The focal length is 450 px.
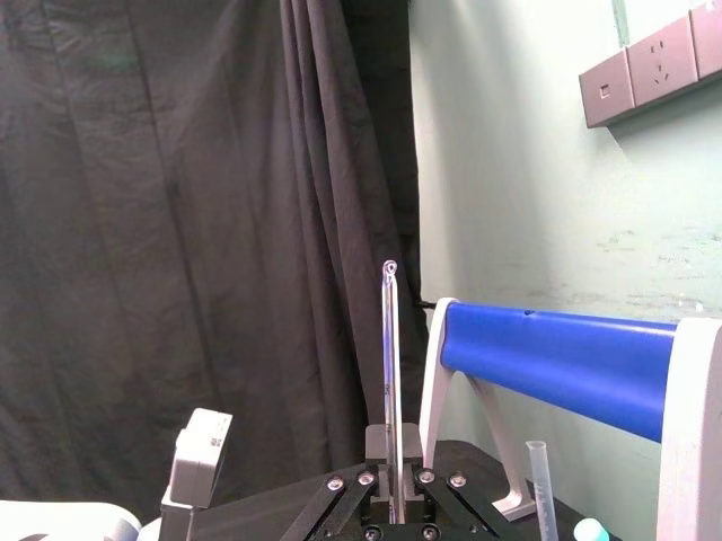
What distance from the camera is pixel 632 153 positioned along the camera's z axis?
26.48 inches

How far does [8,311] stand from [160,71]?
710 millimetres

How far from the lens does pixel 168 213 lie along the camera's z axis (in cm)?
112.7

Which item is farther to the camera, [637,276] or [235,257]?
[235,257]

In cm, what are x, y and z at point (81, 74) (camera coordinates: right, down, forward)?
(-70.3, -50.4, 109.0)

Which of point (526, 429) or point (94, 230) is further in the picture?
point (94, 230)

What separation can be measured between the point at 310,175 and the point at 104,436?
33.48 inches

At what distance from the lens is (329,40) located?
2.935 feet

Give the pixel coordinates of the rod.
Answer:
(390, 371)

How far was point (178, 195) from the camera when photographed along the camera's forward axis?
112.8cm

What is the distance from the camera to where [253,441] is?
3.852 feet

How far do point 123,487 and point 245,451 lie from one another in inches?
12.61

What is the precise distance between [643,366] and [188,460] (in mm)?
272

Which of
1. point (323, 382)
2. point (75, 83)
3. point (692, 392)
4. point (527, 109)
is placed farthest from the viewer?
point (75, 83)

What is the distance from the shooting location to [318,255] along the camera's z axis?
99.6 centimetres

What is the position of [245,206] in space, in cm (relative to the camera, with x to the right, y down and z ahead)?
(-31.1, -18.4, 115.1)

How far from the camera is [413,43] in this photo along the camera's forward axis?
1.242 m

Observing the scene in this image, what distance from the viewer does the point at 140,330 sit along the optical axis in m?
1.131
